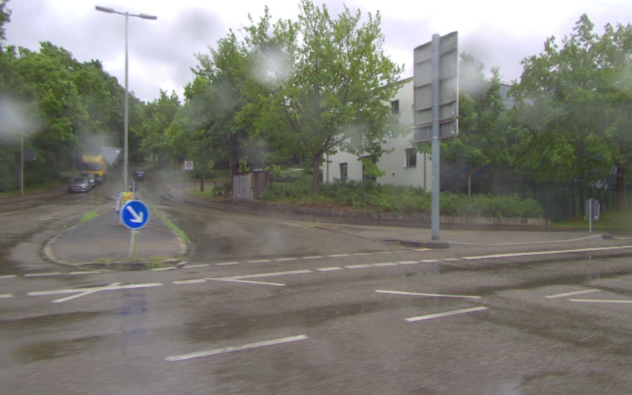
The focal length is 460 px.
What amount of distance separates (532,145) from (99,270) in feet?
95.4

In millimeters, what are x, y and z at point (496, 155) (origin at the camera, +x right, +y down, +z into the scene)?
(10646, -2422, 28119)

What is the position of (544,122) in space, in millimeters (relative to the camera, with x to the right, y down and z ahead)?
(12814, -4058, 26840)

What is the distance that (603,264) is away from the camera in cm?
1055

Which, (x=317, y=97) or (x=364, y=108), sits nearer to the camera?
(x=317, y=97)

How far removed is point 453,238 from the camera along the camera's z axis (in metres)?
13.6

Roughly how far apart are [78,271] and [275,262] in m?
4.03

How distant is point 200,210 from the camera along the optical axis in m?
10.2

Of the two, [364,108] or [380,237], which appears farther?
[364,108]

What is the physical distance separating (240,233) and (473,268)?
875 cm

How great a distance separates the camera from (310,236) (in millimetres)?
14888

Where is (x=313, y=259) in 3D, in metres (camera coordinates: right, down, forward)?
(-0.07, 1.28, 9.96)

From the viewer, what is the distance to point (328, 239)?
14.0 m

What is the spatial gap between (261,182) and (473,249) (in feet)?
81.0

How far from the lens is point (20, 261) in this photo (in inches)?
352

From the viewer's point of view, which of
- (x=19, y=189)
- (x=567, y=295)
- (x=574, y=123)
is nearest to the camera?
(x=567, y=295)

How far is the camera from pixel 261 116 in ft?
95.6

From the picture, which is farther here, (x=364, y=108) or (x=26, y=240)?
(x=364, y=108)

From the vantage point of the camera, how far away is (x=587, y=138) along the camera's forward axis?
2605 centimetres

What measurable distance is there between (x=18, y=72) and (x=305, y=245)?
31.7 meters

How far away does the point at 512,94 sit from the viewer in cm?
2955

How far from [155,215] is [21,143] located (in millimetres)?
36301

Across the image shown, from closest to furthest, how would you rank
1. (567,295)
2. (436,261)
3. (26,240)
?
(567,295), (436,261), (26,240)
